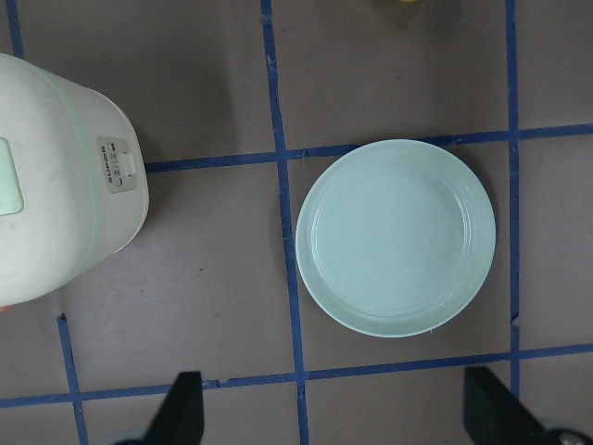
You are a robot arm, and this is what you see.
(1) Please tell me the depth of the surface at column 537, row 203 as seen from the camera. No need to be exact. Reply in plain English.
Solution: Along the camera's viewing axis, the surface at column 537, row 203 is 18 inches out.
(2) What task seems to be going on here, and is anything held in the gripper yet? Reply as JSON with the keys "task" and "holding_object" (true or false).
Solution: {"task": "moving an open gripper over a plate, perhaps to pick it up", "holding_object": false}
(3) Could you estimate how far the small grey switch panel @ column 119, row 165 is from the camera? No need to be exact. Reply in plain English.
Solution: In camera coordinates, the small grey switch panel @ column 119, row 165 has a depth of 14 inches.
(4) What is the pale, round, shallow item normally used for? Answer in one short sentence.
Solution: It is normally used for serving or holding food.
(5) How far back from the lens is the surface at column 221, row 313? No need to be exact. Reply in plain English.
Solution: The surface at column 221, row 313 appears at a camera distance of 18 inches.
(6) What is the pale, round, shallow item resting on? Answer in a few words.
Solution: A brownish-grey surface with blue grid lines
